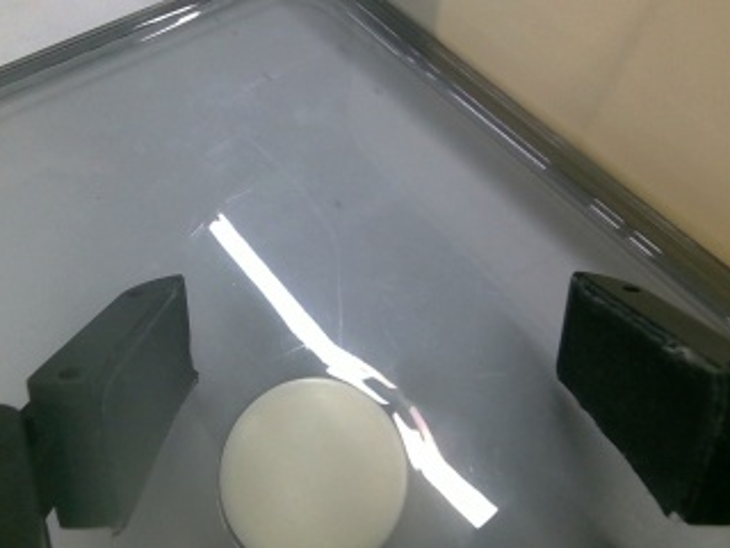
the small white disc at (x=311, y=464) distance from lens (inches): 3.7
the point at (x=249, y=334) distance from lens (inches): 4.4
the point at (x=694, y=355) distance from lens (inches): 2.6
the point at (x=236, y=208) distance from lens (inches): 5.0
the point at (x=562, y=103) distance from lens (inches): 5.4
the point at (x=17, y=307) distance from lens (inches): 4.3
